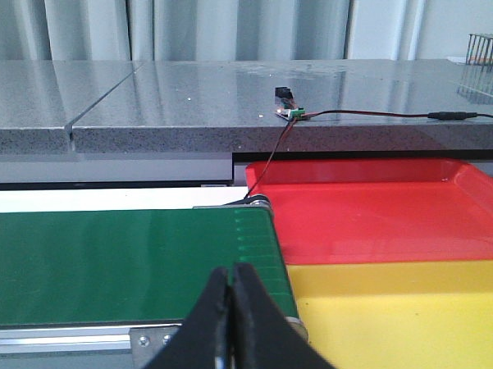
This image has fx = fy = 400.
> Placing a thin print of this photo face up on a lightbox and looking down, which side would the green conveyor belt near (x=69, y=268) appear on: right or left?
Left
> If the green conveyor belt near (x=69, y=268) were pushed a little toward the right edge of the frame, would it get farther from the centre?
No
